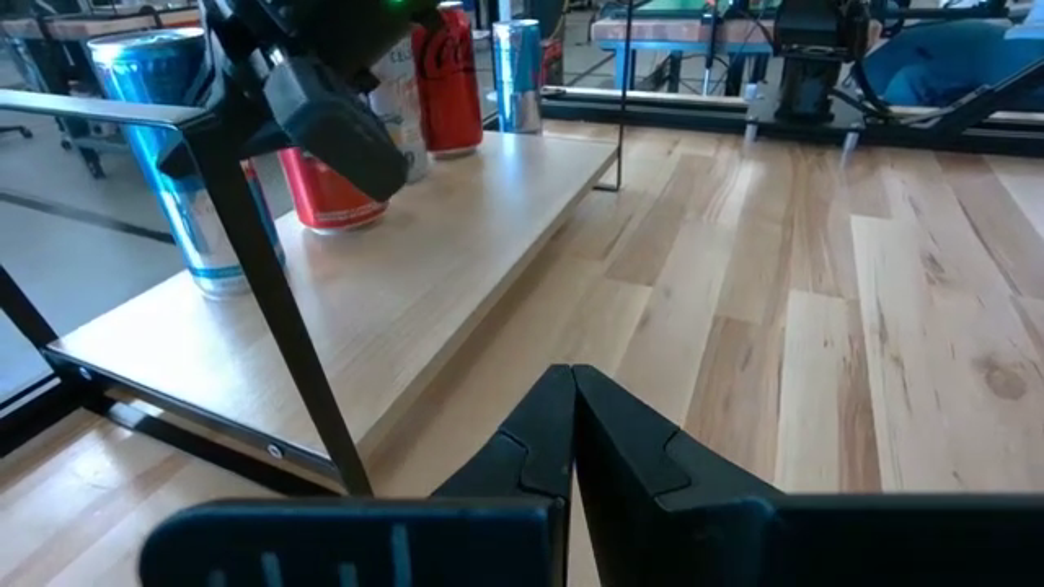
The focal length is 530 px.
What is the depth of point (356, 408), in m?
0.226
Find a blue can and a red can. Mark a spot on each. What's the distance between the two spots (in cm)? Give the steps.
Blue can: pixel (516, 33), depth ~ 58.1 cm
Red can: pixel (444, 51), depth ~ 43.4 cm
Offset in the image plane ~ 10.5 cm
Depth offset = 58.1 - 43.4 = 14.7 cm
Distance = sqrt(offset in the image plane**2 + depth offset**2) = sqrt(10.5**2 + 14.7**2) = 18.1 cm
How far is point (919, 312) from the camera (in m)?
0.338
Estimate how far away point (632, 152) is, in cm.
62.1
